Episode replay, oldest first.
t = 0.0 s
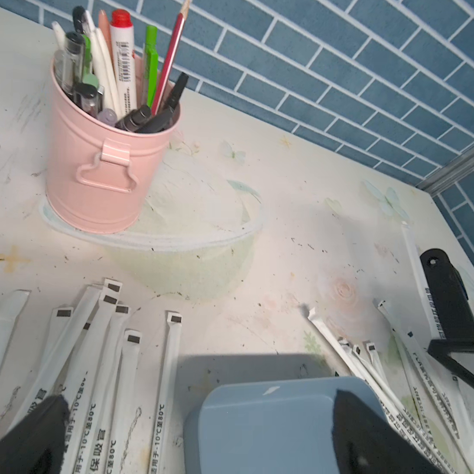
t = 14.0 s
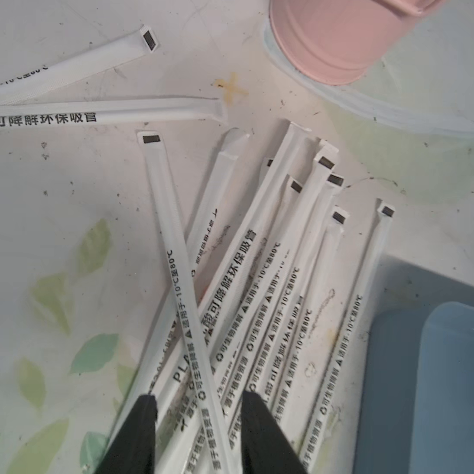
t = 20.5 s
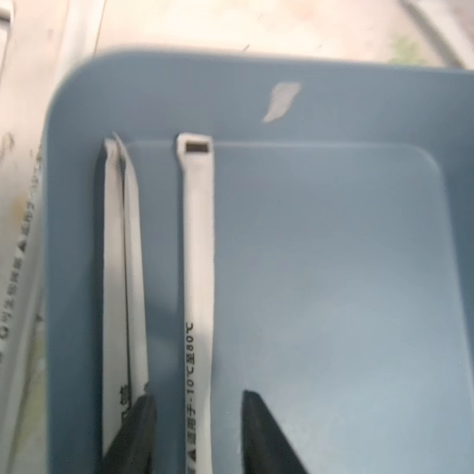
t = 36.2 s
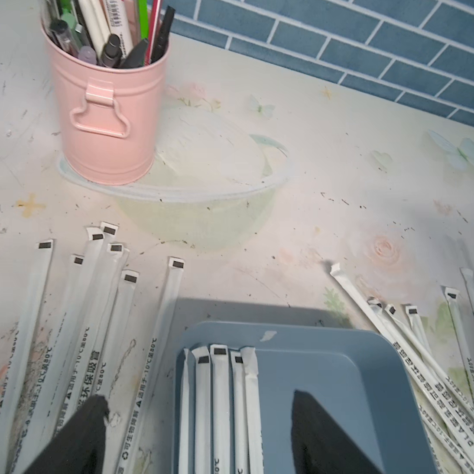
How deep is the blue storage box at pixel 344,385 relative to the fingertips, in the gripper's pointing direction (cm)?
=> 10.6 centimeters
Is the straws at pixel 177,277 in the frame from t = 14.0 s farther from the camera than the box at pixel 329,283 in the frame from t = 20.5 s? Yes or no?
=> Yes
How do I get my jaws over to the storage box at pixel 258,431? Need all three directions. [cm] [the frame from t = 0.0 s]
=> 5.2 centimeters to the right / 16.1 centimeters down / 8.6 centimeters forward
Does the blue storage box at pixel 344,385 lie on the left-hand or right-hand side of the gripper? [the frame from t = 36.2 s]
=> Right
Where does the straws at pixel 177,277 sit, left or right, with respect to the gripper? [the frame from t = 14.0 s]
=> Left
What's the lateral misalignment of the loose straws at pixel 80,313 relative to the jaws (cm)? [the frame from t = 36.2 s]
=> 9.0 centimeters to the left
